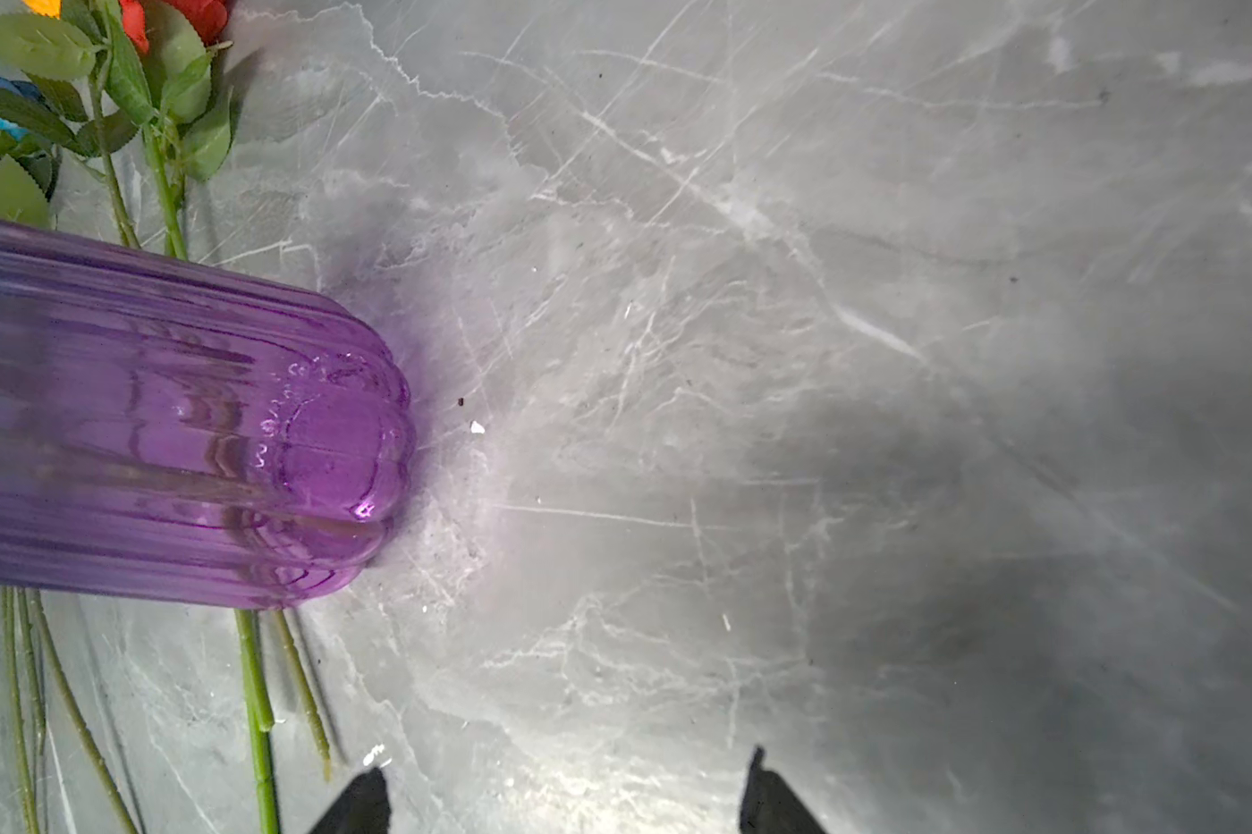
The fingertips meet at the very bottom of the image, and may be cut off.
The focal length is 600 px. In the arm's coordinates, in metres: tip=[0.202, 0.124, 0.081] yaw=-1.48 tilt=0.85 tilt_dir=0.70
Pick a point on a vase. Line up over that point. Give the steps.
Vase: pixel (128, 425)
Spot straight below the gripper: (705, 718)
Gap right in the picture ~ -0.118 m
Gap up in the picture ~ 0.070 m
Picture right, in the arm's axes = (cos(yaw), sin(yaw)) = (cos(-1.48), sin(-1.48)) = (0.091, -0.996)
Picture up, in the arm's axes = (-sin(yaw), cos(yaw)) = (0.996, 0.091)
Move = gap right * picture right + gap up * picture up = -0.118 * (0.091, -0.996) + 0.070 * (0.996, 0.091) = (0.059, 0.124) m
New position = tip + move = (0.202, 0.124) + (0.059, 0.124) = (0.261, 0.248) m
Length of the move = sqrt(0.059**2 + 0.124**2) = 0.137 m
Lined up already (within 0.02 m)? 0.137 >= 0.02, so no
